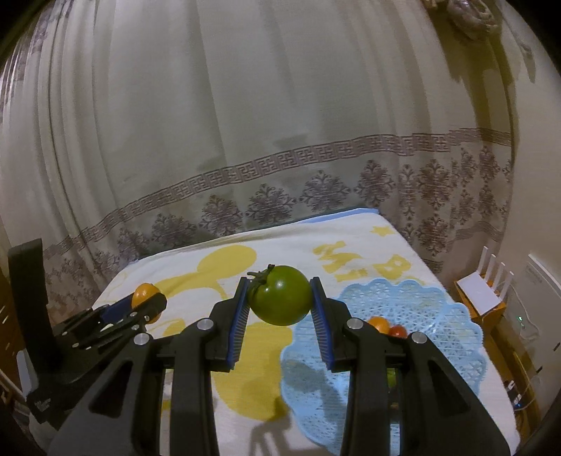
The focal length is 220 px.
Q1. Hauling the orange tomato seen at (382, 322) over to the green tomato seen at (279, 293), which side of the orange tomato seen at (382, 322) is the leading side, left or right?
A1. left

Q2. If a bug swapped left and right in a detector, which object would it wrongly call the right one, the green tomato seen at (279, 293) or the orange tomato seen at (382, 322)?
A2. the green tomato

